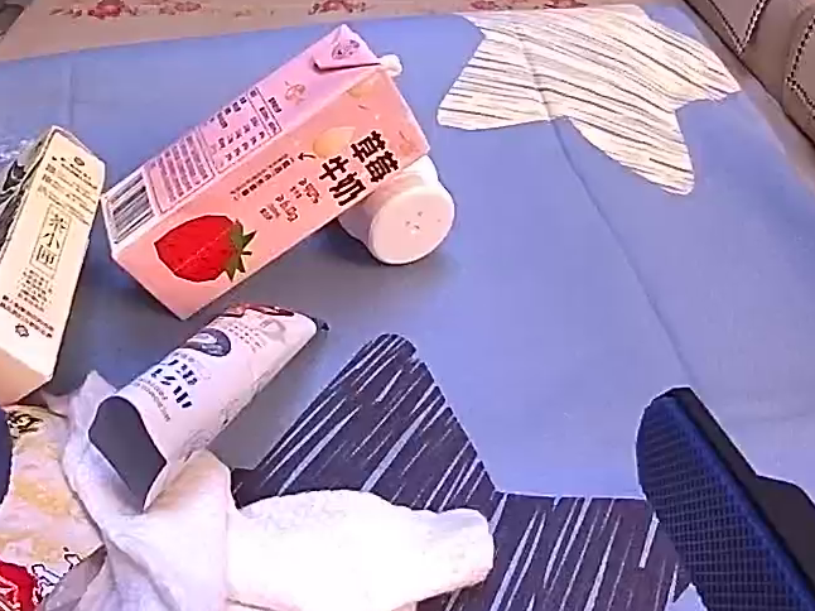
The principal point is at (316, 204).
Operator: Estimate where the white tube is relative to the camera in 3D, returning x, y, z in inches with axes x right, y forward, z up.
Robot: (-1.2, 8.3, -2.2)
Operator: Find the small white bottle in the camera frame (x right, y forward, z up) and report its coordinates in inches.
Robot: (1.4, 12.2, -0.4)
